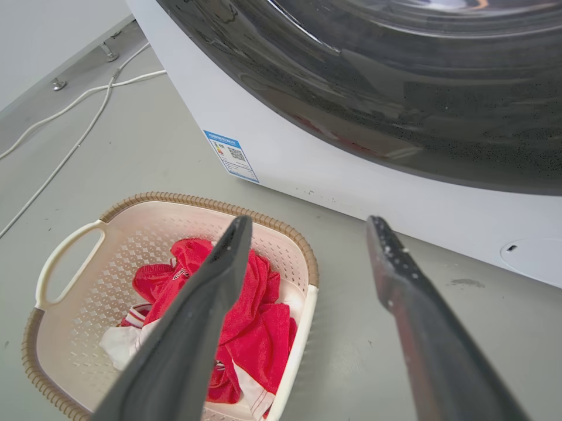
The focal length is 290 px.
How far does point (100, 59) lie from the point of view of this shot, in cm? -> 99.5 cm
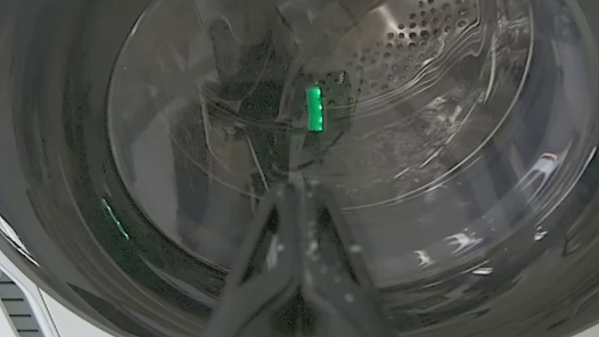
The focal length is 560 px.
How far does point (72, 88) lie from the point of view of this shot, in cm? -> 30.2 cm
